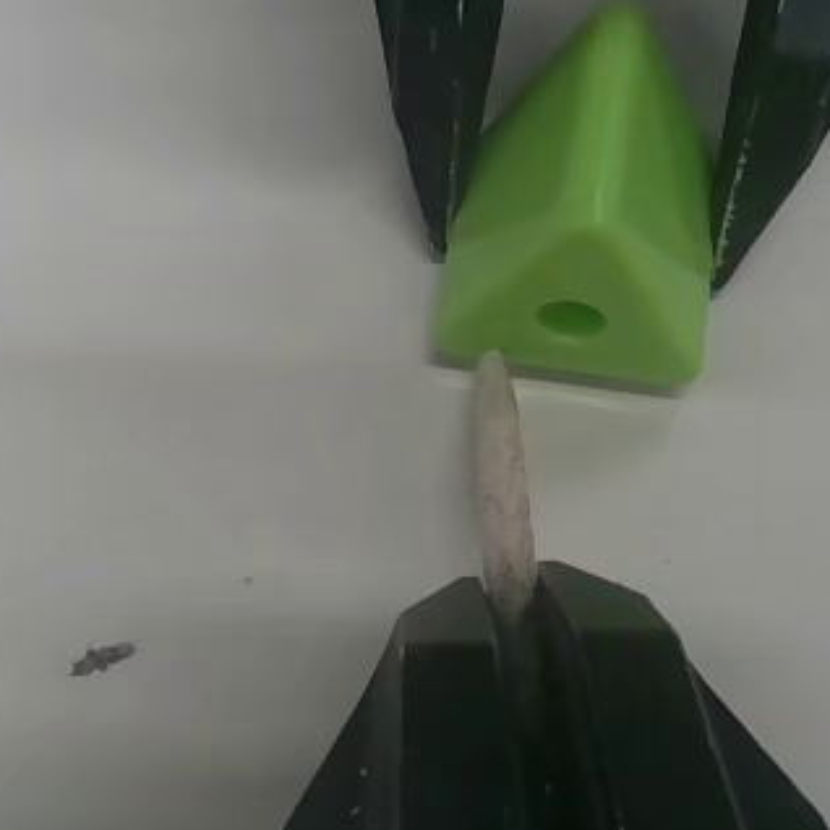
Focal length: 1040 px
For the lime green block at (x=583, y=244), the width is 0.028 m.
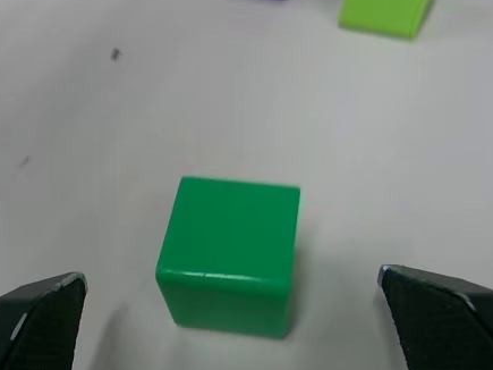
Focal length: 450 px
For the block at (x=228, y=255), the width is 0.030 m.
